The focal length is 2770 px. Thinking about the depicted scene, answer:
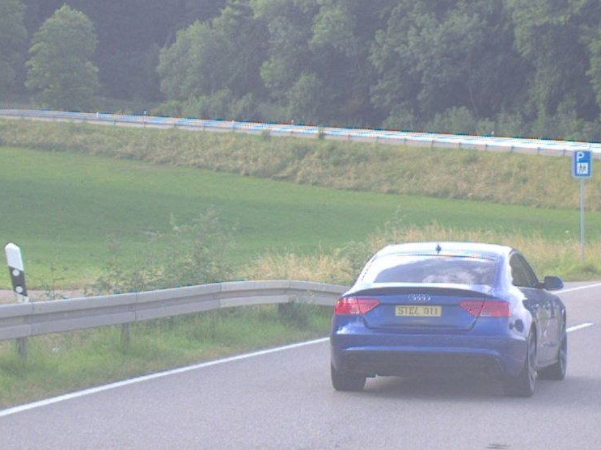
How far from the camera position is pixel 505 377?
2402cm

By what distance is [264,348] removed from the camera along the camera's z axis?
31.7 meters

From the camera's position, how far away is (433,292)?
77.0 ft

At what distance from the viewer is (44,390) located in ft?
76.6

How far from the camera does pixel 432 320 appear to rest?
2349 cm

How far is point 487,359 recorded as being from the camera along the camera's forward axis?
2339cm

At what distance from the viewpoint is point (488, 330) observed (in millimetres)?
23355

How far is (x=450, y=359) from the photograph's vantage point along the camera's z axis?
2341 cm
